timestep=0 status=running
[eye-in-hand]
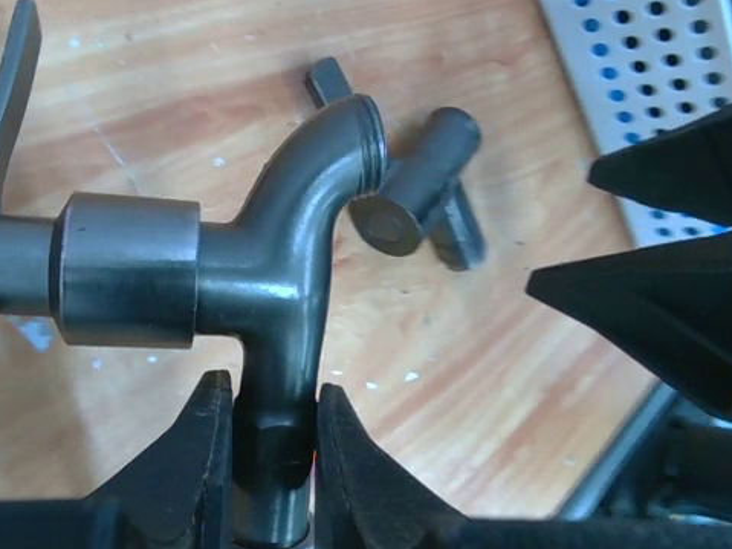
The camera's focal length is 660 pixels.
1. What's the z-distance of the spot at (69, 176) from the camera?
17.5cm
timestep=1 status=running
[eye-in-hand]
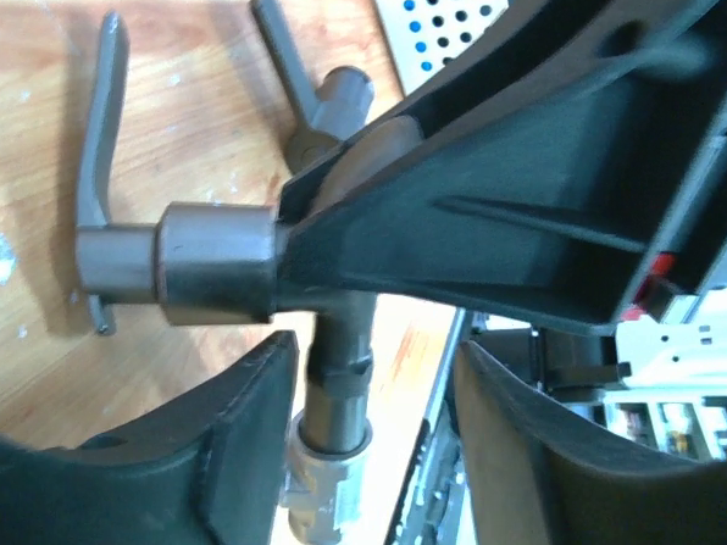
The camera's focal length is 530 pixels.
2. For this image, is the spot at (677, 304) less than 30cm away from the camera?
yep
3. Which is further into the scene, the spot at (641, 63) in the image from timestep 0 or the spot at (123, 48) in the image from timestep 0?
the spot at (641, 63) in the image from timestep 0
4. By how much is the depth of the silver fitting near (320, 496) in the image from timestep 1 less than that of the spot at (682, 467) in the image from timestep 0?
32.2cm
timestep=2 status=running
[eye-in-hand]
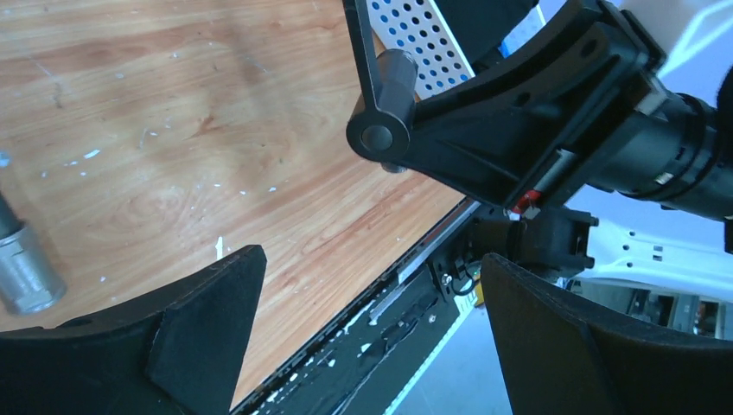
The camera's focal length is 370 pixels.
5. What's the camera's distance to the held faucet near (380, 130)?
16.5cm
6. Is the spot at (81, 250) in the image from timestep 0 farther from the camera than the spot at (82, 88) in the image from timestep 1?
nope
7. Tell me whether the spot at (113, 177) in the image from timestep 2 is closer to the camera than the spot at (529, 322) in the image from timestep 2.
nope
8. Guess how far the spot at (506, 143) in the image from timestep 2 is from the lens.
19.7cm
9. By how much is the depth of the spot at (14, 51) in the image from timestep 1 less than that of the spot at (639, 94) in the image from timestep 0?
26.4cm
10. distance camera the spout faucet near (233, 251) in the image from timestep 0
11.6cm
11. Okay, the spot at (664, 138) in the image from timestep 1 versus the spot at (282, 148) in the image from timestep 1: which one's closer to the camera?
the spot at (664, 138) in the image from timestep 1
